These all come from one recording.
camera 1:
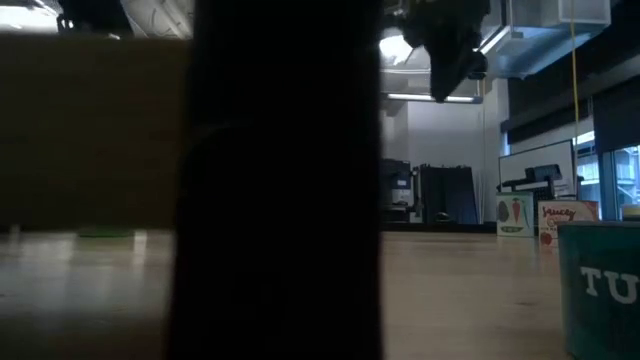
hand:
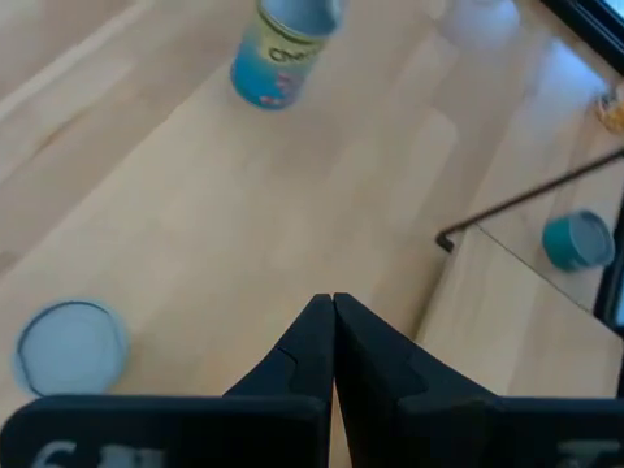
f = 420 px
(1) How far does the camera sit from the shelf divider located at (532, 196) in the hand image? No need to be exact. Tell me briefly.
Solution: Close to 320 mm.
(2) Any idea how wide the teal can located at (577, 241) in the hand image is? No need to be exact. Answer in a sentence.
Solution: I'd estimate 76 mm.
